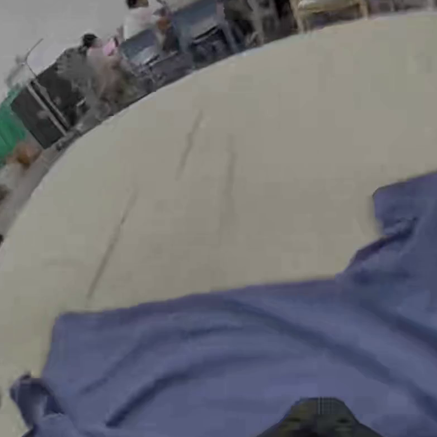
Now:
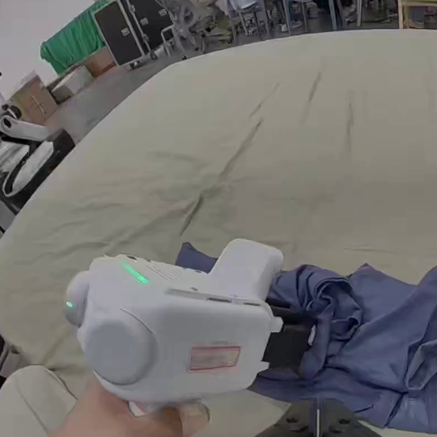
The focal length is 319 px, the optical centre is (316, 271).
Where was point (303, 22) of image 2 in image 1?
[209, 62]
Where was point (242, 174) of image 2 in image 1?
[114, 275]
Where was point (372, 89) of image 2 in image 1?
[259, 112]
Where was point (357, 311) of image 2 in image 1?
out of view
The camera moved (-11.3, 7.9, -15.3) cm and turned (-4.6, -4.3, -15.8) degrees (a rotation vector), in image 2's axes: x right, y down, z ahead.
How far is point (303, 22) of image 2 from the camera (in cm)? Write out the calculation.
In image 1: (209, 62)
Lens distortion: too large to triangulate
Depth ≈ 306.6 cm
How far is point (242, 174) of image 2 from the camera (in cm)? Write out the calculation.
In image 1: (114, 275)
Lens distortion: too large to triangulate
Depth ≈ 58.6 cm
